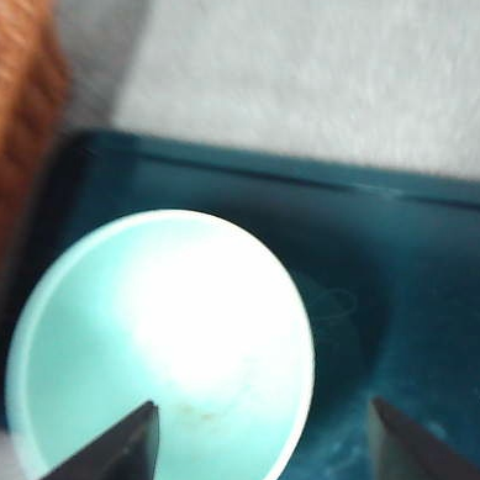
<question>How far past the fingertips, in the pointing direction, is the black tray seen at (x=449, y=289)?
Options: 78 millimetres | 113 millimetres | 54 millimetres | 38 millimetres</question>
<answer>113 millimetres</answer>
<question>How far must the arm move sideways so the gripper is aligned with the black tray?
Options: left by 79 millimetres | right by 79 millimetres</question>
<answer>right by 79 millimetres</answer>
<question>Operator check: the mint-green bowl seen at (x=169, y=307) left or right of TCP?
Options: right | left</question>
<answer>left</answer>
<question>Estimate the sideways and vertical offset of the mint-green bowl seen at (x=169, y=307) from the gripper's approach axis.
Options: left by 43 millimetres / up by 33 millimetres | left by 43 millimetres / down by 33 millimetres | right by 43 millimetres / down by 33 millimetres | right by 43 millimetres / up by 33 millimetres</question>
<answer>left by 43 millimetres / down by 33 millimetres</answer>
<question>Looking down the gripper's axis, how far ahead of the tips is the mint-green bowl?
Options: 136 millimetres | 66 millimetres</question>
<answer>136 millimetres</answer>
